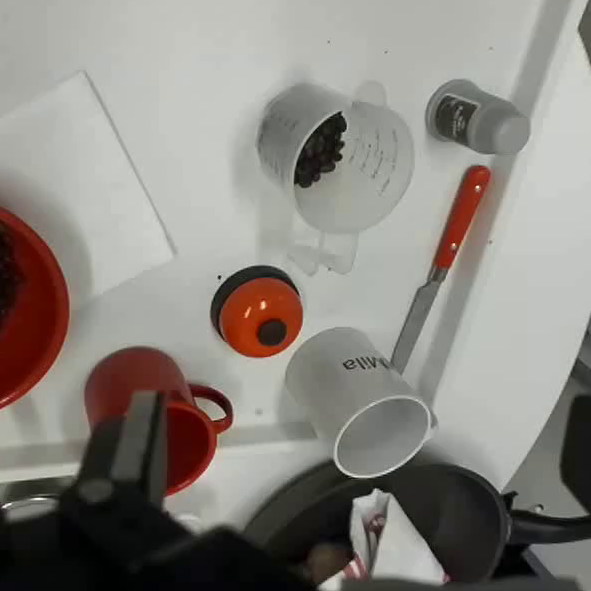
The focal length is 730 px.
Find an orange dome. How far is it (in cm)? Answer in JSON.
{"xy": [256, 319], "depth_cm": 53.7}
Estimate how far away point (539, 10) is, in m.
0.528
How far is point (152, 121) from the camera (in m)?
0.476
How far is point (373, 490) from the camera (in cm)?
70.2
